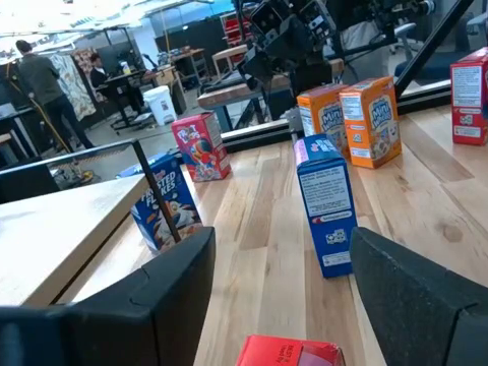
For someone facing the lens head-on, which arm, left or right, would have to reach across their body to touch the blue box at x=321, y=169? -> right
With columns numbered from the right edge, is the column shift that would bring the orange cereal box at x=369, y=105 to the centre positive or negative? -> positive
